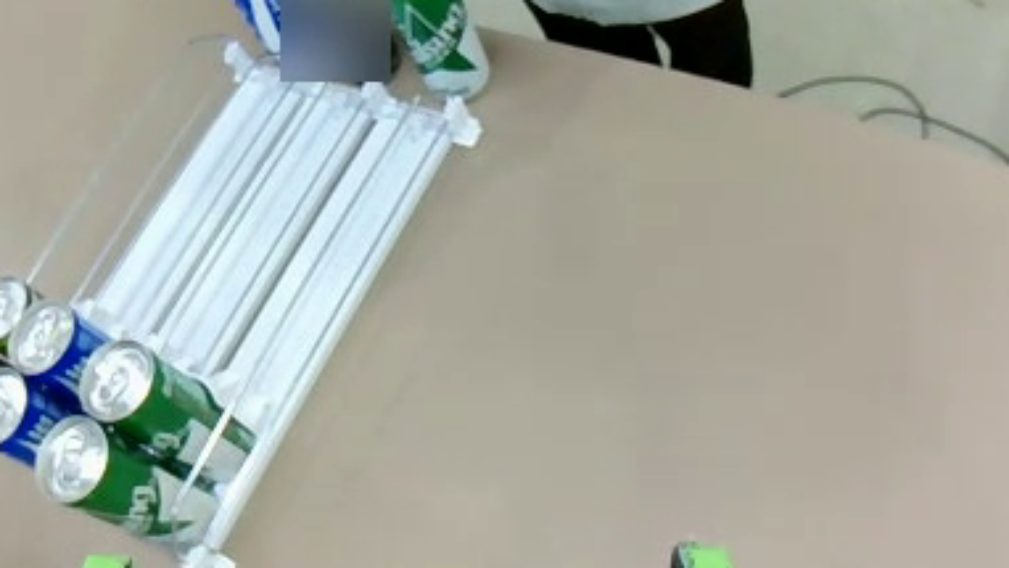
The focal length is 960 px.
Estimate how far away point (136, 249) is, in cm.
76.2
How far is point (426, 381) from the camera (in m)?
0.635
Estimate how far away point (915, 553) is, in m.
0.487
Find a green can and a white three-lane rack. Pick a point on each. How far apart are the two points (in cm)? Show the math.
Green can: at (434, 22), depth ≈ 65.7 cm
White three-lane rack: at (241, 270), depth ≈ 71.6 cm
Difference in the image plane ≈ 22.6 cm
Depth difference = 71.6 - 65.7 = 5.9 cm
Straight-line distance = √(difference in the image plane² + depth difference²) = √(22.6² + 5.9²) = 23.4 cm
